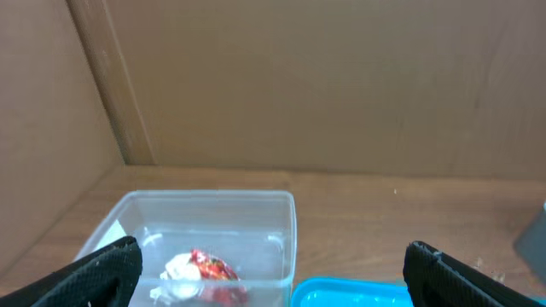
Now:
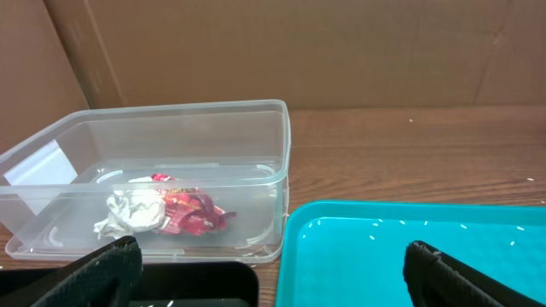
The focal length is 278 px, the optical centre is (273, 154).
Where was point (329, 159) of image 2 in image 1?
[325, 230]
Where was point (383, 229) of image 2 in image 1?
[361, 304]
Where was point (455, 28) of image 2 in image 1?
[434, 120]
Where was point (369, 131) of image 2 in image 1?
[360, 202]
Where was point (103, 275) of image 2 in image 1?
on the gripper
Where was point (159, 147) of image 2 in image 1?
[191, 218]
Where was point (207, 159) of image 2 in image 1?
[228, 228]
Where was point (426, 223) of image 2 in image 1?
[393, 300]
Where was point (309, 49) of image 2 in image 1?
[313, 127]
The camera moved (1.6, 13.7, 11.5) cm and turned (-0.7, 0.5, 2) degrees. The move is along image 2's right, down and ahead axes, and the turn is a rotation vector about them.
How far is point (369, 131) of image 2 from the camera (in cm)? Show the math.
In image 1: (360, 202)
Lens distortion: small
Corrected for the turn = (360, 202) rotated by (0.7, -0.5, -2) degrees = (359, 195)
Disparity in y = 195 − 131 = 64 px
Pixels from centre = 195 − 154 = 41 px
Depth = (focal length × move down − pixels from centre × move ahead) / disparity = (278 × 13.7 − 41 × 11.5) / 64 = (3808.6 − 471.5) / 64 = 3337.1 / 64 = 52.1 cm
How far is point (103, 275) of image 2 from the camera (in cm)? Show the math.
In image 1: it moves with the camera, so can't triangulate
Estimated depth ≈ 7.5 cm
